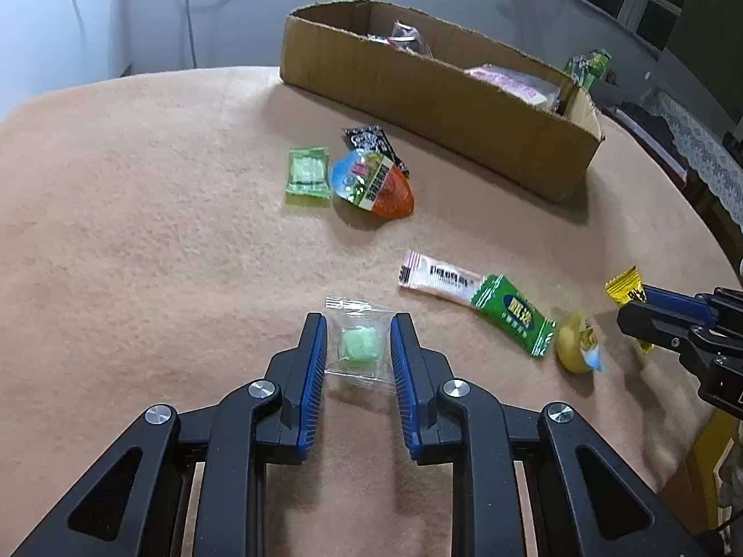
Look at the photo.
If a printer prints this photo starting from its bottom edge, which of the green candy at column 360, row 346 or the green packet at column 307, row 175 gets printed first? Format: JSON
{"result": "the green candy"}
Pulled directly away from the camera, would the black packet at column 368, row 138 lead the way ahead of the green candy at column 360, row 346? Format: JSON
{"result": "yes"}
